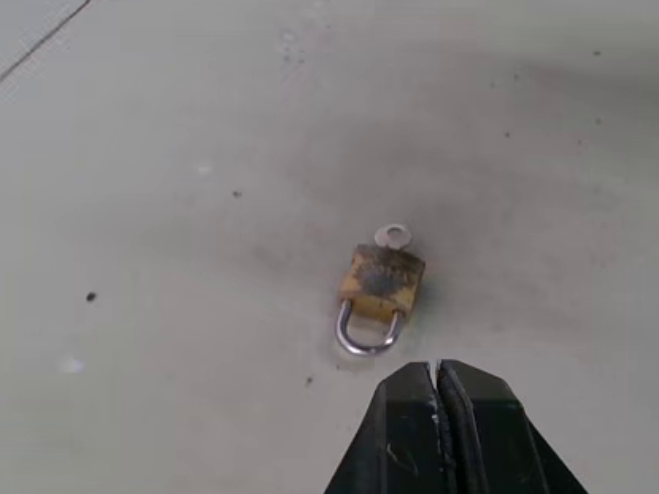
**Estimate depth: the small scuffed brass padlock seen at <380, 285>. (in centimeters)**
The camera is 19.6 centimeters from the small scuffed brass padlock seen at <380, 285>.

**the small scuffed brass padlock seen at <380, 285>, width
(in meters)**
Approximately 0.023 meters.

